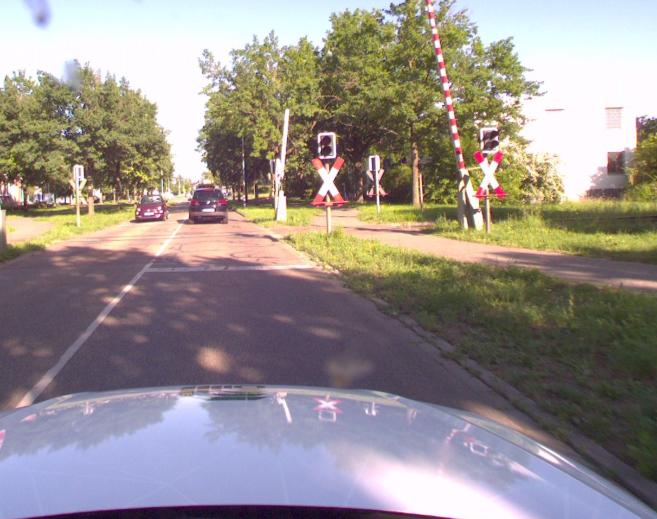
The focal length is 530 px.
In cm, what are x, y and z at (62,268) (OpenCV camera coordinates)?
(-558, 25, 1022)

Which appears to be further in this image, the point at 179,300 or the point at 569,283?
the point at 569,283

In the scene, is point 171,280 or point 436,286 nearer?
point 436,286

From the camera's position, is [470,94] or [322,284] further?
[470,94]

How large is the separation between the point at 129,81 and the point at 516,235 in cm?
2863

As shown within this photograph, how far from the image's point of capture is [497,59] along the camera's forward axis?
28.6 meters

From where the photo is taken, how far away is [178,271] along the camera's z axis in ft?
30.9

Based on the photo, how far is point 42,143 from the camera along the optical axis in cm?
3058

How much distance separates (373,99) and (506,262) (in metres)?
18.5

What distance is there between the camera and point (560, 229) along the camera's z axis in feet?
49.3

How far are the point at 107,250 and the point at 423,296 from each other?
377 inches

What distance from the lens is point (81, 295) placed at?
7.28m

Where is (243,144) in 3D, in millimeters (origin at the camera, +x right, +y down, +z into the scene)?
(-6930, -8917, 40589)

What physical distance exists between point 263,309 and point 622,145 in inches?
1769

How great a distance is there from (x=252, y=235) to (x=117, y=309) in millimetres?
10893

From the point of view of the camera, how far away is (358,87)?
2954cm

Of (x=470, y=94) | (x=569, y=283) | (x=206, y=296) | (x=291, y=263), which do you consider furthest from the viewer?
(x=470, y=94)

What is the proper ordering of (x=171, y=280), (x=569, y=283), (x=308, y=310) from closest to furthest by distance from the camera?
(x=308, y=310) → (x=569, y=283) → (x=171, y=280)

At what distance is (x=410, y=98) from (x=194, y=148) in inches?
1006

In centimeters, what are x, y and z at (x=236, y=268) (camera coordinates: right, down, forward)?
(-181, 18, 1000)

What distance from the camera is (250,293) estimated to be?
7.68 metres

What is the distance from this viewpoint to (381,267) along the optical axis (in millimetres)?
9258

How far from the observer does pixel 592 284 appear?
7.70m
